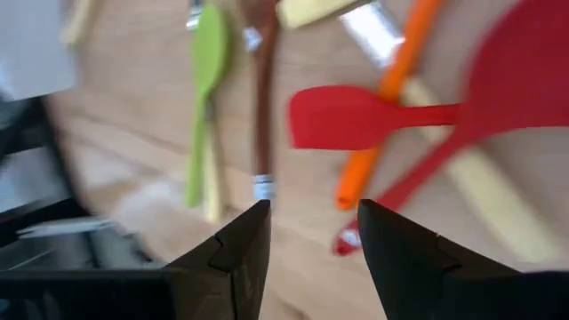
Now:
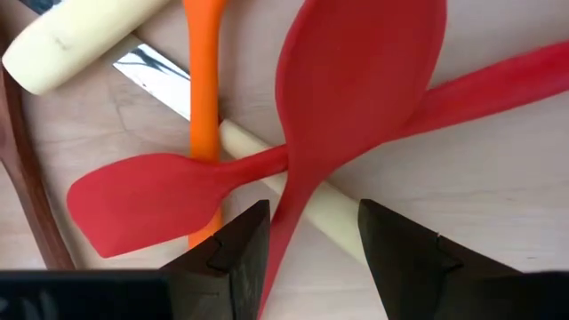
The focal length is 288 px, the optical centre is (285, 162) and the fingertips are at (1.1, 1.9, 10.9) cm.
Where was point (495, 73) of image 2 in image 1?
out of view
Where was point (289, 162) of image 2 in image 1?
[456, 119]
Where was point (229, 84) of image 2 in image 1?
[427, 46]
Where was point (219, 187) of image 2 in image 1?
[389, 123]
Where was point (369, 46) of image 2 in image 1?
out of view
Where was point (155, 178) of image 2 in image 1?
[347, 103]
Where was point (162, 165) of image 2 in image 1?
[352, 96]
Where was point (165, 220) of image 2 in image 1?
[340, 135]
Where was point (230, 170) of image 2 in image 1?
[403, 113]
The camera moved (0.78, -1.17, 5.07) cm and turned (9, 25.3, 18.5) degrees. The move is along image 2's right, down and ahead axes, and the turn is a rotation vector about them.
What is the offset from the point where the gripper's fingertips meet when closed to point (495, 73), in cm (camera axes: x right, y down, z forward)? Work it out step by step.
In image 1: out of view, so can't triangulate
Estimated depth ≈ 9.9 cm
Right of the camera = (x - centre x) · depth / focal length = (495 - 285) · 9.9 / 288 = 7.2 cm
Down from the camera = (y - centre y) · depth / focal length = (73 - 162) · 9.9 / 288 = -3.1 cm
Offset = (right, down, depth) - fingertips = (7.2, -3.1, 9.9) - (1.1, 1.9, 10.9) = (6.1, -5.0, -1.0) cm
Between the fingers? no
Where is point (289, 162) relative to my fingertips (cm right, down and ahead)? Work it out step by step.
In image 1: (456, 119)
Lens distortion: small
Corrected for the turn = (456, 119) rotated by (-9, -25.3, -18.5) degrees = (301, 141)
Parallax in y = 141 - 162 = -21 px
Pixels from centre = 141 - 162 = -21 px
Depth = (focal length · move down - pixels from centre · move ahead) / parallax = (288 · (-1.17) - (-21) · 5.07) / (-21) = (-336.96 - (-106.47)) / (-21) = -230.49 / (-21) = 11.0 cm
Right of the camera = (x - centre x) · depth / focal length = (289 - 285) · 11.0 / 288 = 0.2 cm
Down from the camera = (y - centre y) · depth / focal length = (162 - 162) · 11.0 / 288 = 0.0 cm
Offset = (right, down, depth) - fingertips = (0.2, 0.0, 11.0) - (1.1, 1.9, 10.9) = (-0.9, -1.9, 0.1) cm
Between the fingers? maybe
